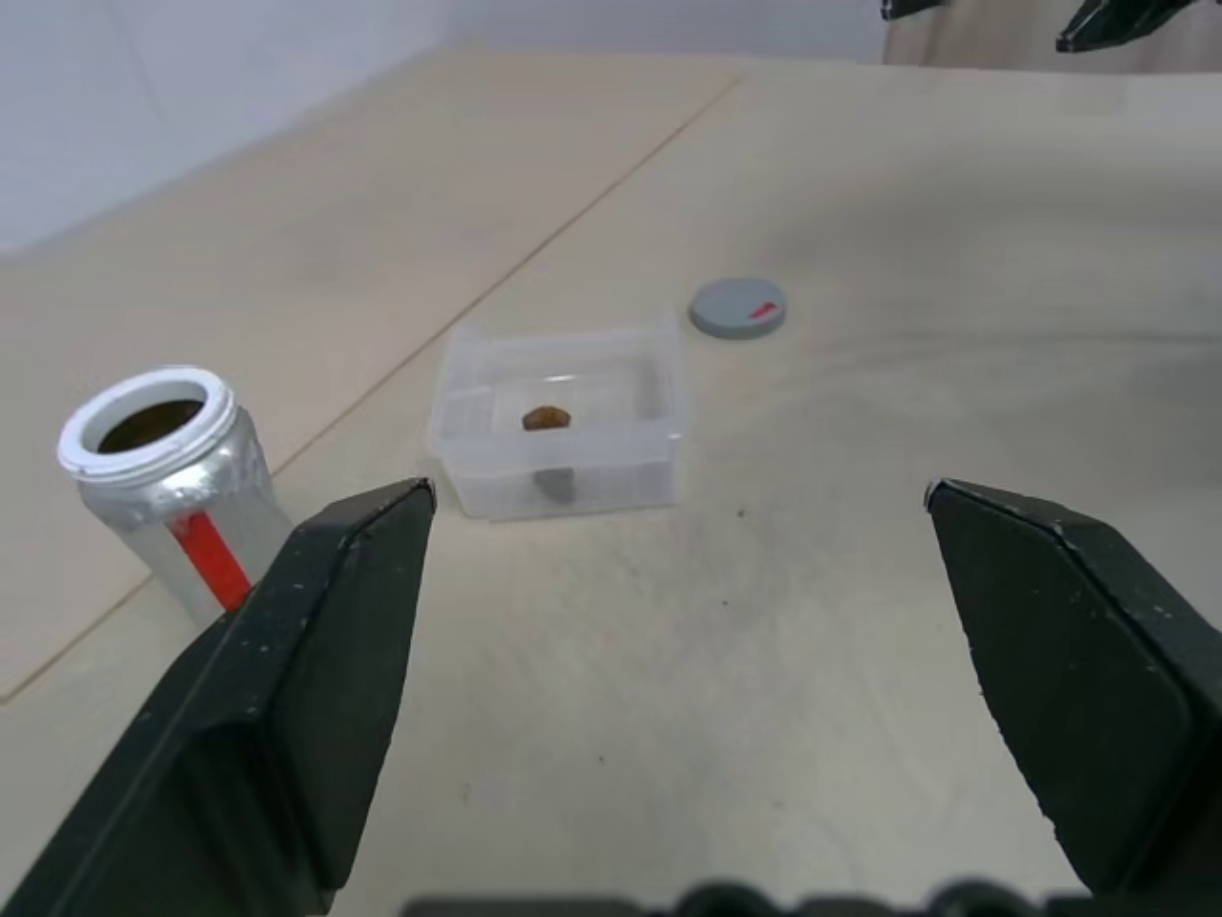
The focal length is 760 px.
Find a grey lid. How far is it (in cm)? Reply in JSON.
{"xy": [739, 310], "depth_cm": 37.7}
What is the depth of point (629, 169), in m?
0.54
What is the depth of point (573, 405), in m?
0.34
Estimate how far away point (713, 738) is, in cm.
22.1
